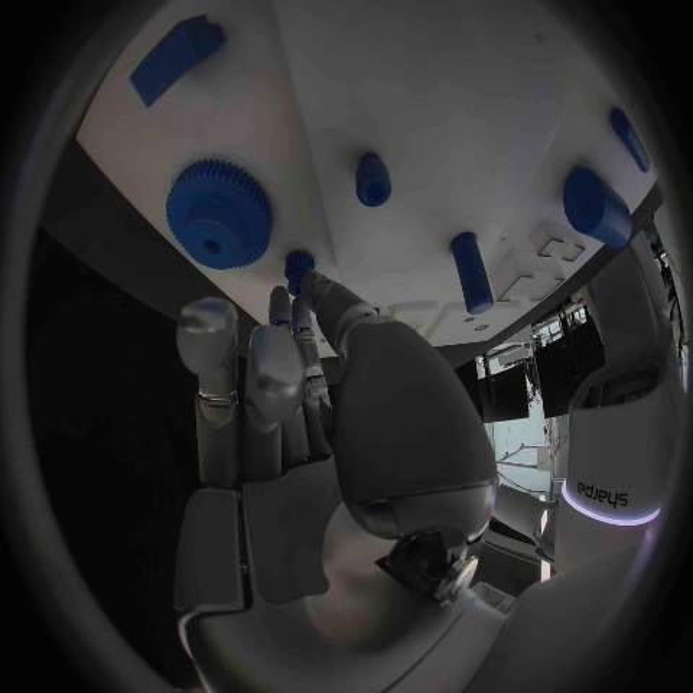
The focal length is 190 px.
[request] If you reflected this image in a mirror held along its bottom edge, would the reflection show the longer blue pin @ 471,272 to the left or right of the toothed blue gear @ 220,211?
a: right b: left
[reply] a: right
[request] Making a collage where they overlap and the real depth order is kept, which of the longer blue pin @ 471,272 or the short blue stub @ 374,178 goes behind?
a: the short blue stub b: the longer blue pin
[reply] b: the longer blue pin
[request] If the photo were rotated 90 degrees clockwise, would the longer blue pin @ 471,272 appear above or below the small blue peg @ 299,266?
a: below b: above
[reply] a: below
